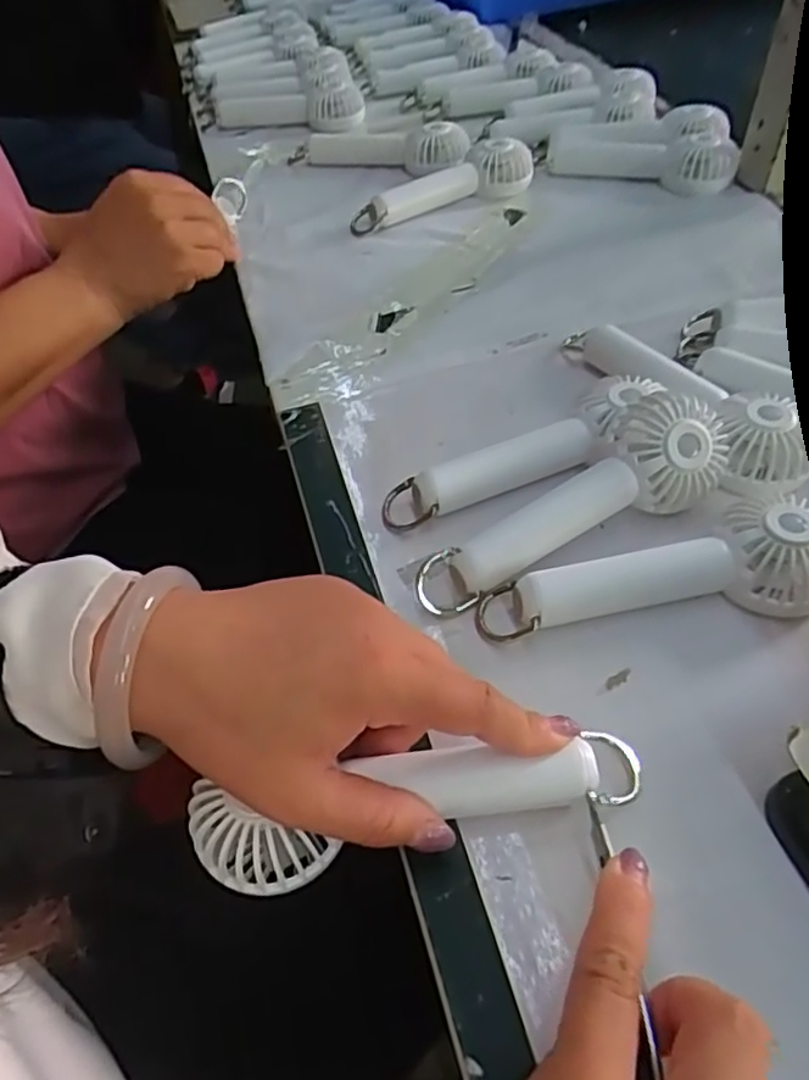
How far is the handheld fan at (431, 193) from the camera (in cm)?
58.7
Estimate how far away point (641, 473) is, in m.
0.32
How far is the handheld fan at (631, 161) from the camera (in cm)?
59.8
